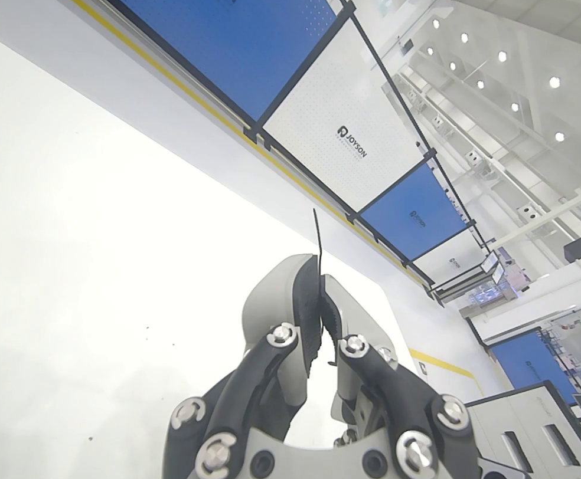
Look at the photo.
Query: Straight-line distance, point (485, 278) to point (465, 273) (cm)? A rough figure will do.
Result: Estimated: 22 cm.
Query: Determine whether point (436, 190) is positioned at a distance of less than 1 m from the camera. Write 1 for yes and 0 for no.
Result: 0
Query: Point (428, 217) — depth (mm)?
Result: I'd say 2788 mm.
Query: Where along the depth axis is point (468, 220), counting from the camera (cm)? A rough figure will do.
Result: Roughly 276 cm.
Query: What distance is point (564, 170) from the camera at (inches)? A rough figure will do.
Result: Looks like 171 in.
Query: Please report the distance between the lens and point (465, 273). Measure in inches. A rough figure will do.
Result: Estimated at 121 in.
